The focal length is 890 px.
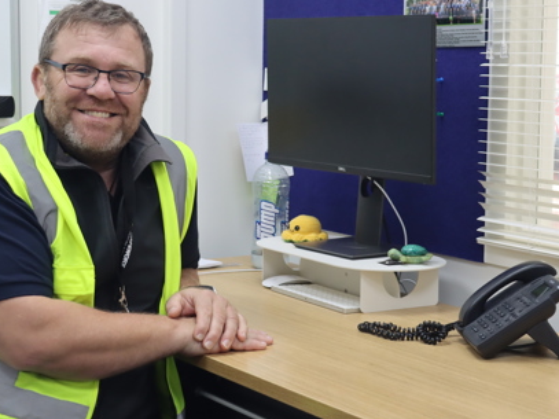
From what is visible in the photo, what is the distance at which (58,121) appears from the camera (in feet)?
5.83

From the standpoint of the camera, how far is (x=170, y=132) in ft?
8.89

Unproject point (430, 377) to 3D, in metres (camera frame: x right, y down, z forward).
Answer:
(0.27, 0.30, 1.60)

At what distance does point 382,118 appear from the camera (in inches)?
83.2

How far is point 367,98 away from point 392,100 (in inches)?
2.9

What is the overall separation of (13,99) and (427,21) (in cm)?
116

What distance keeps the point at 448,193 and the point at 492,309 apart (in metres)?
0.54

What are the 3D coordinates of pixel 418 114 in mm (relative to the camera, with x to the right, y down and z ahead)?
(313, -214, 2036)

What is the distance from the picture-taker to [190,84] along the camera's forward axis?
2734mm

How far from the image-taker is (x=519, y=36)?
6.82 feet

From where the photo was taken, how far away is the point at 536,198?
208 cm

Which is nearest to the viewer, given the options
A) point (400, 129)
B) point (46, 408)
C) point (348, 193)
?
point (46, 408)

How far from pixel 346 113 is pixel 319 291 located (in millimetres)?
441

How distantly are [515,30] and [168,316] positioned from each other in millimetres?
1027

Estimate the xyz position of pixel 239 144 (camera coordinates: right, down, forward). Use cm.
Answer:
(-13, -21, 285)

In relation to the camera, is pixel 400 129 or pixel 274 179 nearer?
pixel 400 129

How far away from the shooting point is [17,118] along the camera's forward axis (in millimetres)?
2507

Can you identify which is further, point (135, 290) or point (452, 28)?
point (452, 28)

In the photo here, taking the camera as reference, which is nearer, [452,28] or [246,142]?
[452,28]

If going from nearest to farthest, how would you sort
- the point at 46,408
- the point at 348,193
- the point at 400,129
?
the point at 46,408 < the point at 400,129 < the point at 348,193

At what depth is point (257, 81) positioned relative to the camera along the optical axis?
286cm

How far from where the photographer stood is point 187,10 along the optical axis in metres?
2.70

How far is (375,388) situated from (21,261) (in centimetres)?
65
